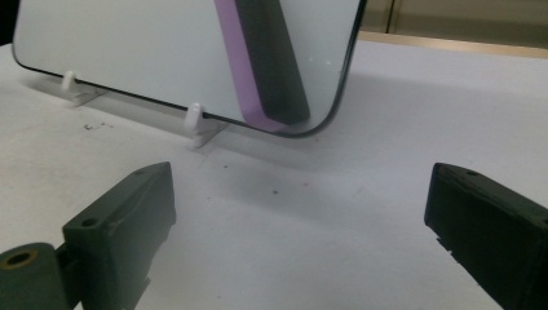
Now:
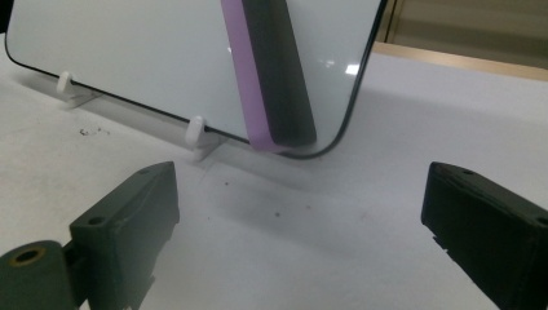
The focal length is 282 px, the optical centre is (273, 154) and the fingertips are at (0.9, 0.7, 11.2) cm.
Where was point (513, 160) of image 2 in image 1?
[512, 134]
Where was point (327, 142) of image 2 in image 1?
[321, 119]
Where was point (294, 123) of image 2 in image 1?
[285, 98]
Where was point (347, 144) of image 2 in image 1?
[342, 124]
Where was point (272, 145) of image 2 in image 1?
[264, 119]
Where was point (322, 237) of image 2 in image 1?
[319, 210]
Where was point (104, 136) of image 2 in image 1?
[107, 129]
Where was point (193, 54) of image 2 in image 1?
[189, 45]
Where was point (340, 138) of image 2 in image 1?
[333, 115]
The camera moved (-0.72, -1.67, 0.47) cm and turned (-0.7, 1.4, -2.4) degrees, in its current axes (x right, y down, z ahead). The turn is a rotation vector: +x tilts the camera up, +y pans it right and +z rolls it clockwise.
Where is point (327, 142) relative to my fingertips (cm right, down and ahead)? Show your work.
In image 1: (321, 119)
Lens distortion: small
Corrected for the turn = (321, 119) rotated by (0.7, -1.4, 2.4) degrees = (315, 118)
Disparity in y = 118 - 142 = -24 px
Pixels from centre = 118 - 154 = -36 px
Depth = (focal length × move down - pixels from centre × move ahead) / disparity = (282 × (-1.67) - (-36) × 0.47) / (-24) = (-470.94 - (-16.92)) / (-24) = -454.02 / (-24) = 18.9 cm
Right of the camera = (x - centre x) × depth / focal length = (327 - 273) × 18.9 / 282 = 3.6 cm
Down from the camera = (y - centre y) × depth / focal length = (142 - 154) × 18.9 / 282 = -0.8 cm
Offset = (right, down, depth) - fingertips = (3.6, -0.8, 18.9) - (0.9, 0.7, 11.2) = (2.7, -1.5, 7.7) cm
Between the fingers? no
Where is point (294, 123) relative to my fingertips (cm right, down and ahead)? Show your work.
In image 1: (285, 98)
Lens distortion: small
Corrected for the turn = (285, 98) rotated by (0.7, -1.4, 2.4) degrees = (281, 95)
Disparity in y = 95 - 123 = -28 px
Pixels from centre = 95 - 154 = -59 px
Depth = (focal length × move down - pixels from centre × move ahead) / disparity = (282 × (-1.67) - (-59) × 0.47) / (-28) = (-470.94 - (-27.73)) / (-28) = -443.21 / (-28) = 15.8 cm
Right of the camera = (x - centre x) × depth / focal length = (294 - 273) × 15.8 / 282 = 1.2 cm
Down from the camera = (y - centre y) × depth / focal length = (123 - 154) × 15.8 / 282 = -1.7 cm
Offset = (right, down, depth) - fingertips = (1.2, -1.7, 15.8) - (0.9, 0.7, 11.2) = (0.3, -2.4, 4.6) cm
Between the fingers? no
